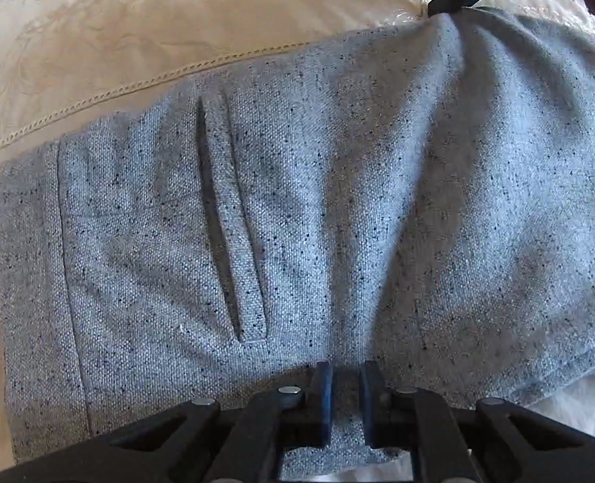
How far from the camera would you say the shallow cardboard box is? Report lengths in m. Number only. No shallow cardboard box visible.
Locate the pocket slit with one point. (223, 226)
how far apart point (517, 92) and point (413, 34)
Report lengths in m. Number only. 0.065
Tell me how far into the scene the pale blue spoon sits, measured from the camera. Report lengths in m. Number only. Can't see any pale blue spoon.
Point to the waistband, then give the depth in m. (26, 252), 0.164 meters
